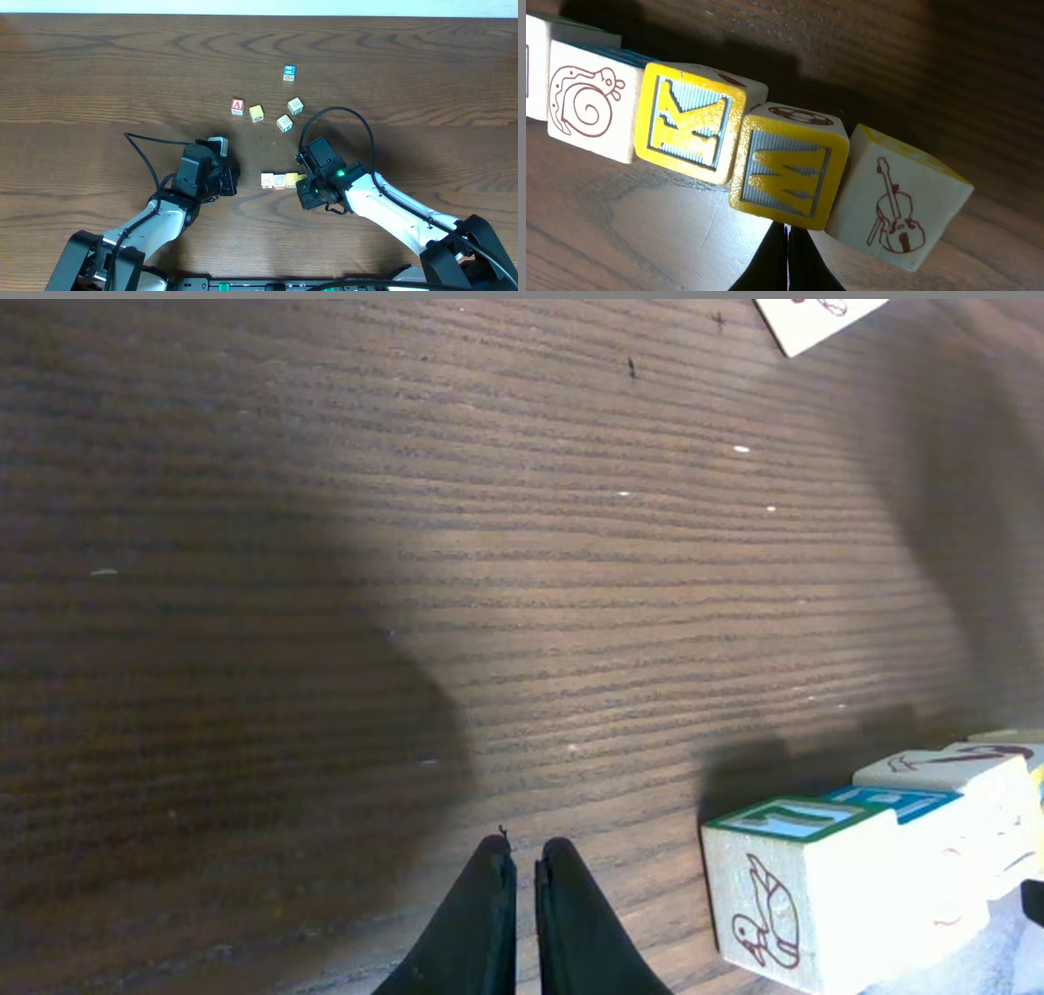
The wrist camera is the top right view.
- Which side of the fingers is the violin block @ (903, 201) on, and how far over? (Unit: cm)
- right 3.3cm
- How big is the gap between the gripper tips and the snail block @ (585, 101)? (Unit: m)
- 0.077m
